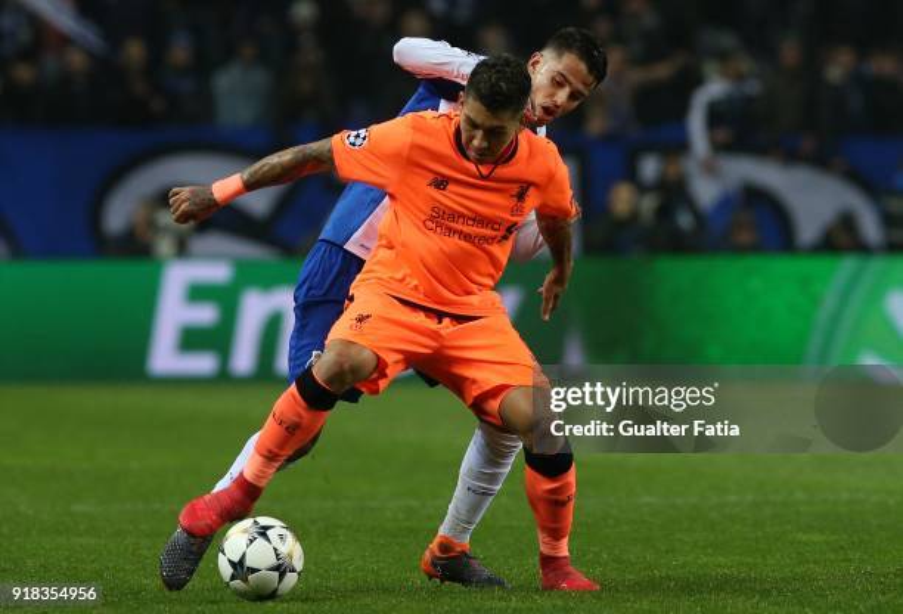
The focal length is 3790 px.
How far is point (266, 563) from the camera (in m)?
12.766
